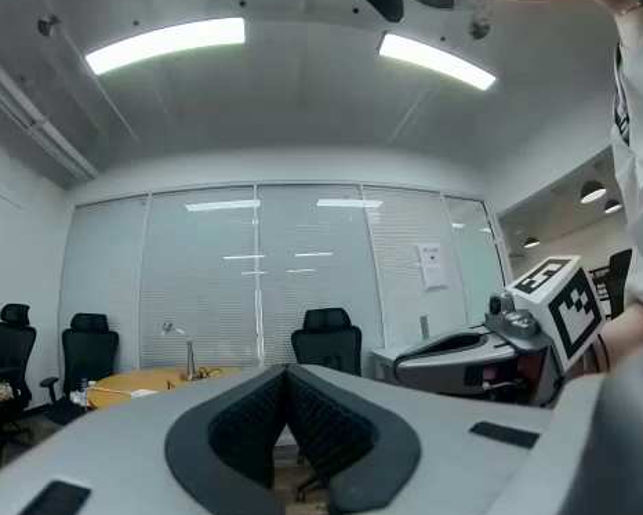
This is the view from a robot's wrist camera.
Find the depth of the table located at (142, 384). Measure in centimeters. 79.3
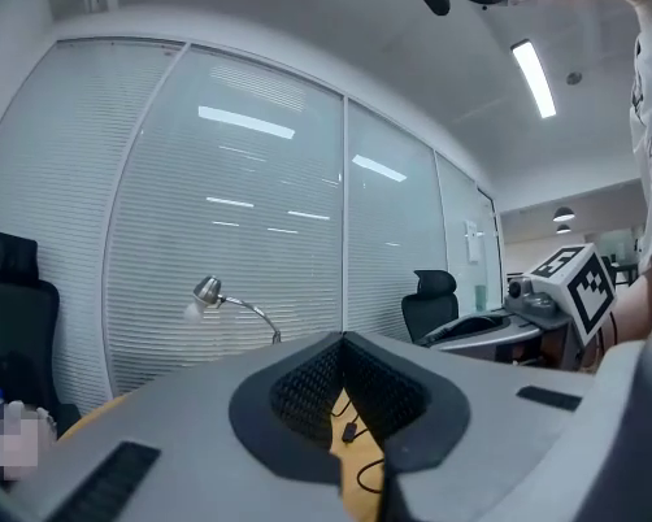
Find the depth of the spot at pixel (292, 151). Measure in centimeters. 93.1
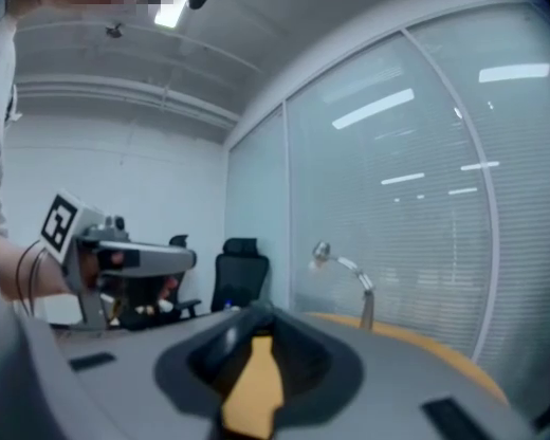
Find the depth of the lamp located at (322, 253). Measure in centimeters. 50.1
